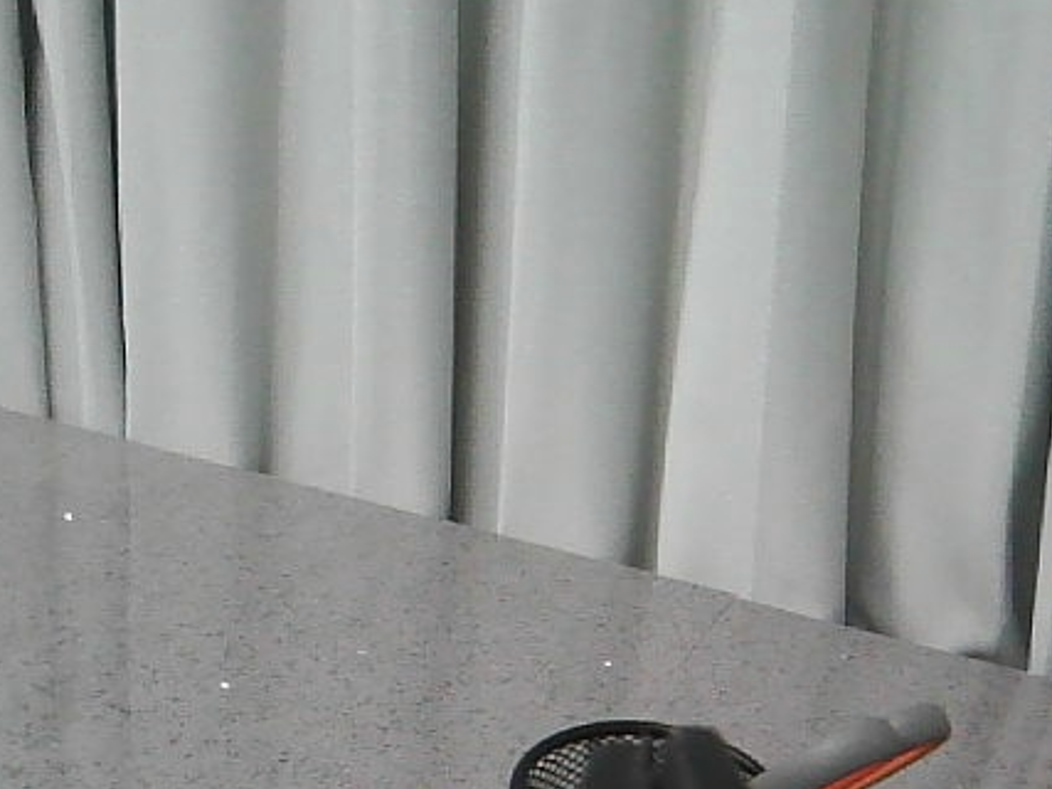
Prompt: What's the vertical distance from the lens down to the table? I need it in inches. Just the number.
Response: 12.1

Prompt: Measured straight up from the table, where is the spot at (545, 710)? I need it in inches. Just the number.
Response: 0.0

